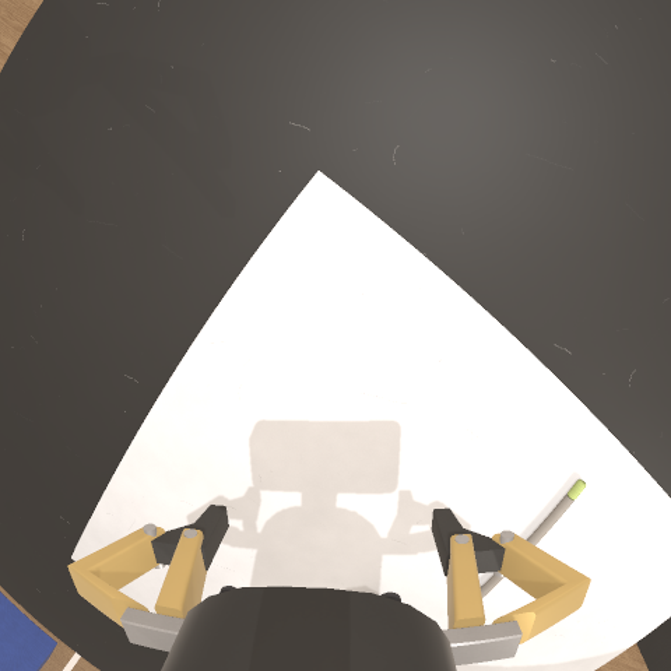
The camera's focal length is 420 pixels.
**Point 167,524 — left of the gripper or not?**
Yes.

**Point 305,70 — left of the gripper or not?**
Yes.

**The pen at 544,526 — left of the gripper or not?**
No.

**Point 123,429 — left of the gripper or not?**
Yes.

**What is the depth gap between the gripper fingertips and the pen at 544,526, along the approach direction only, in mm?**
90

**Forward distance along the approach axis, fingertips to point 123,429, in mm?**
123

